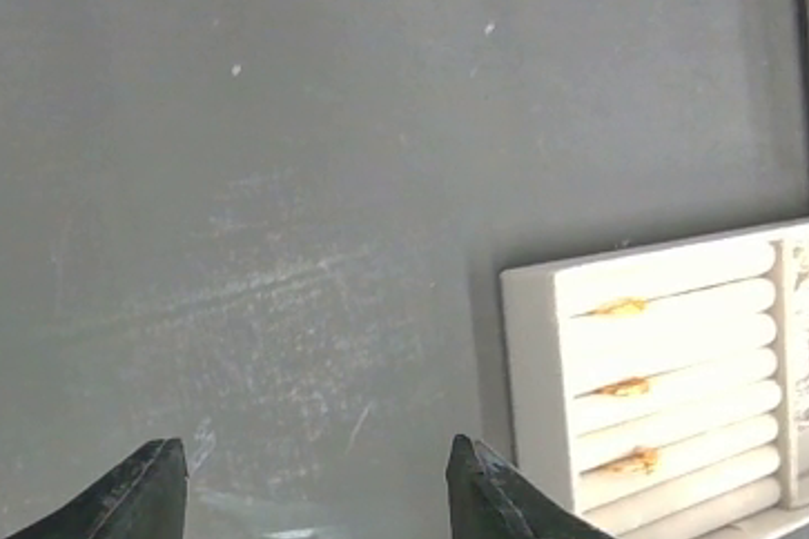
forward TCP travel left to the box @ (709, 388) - 14.7 centimeters.
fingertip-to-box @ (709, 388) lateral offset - Right 17.0 centimeters.
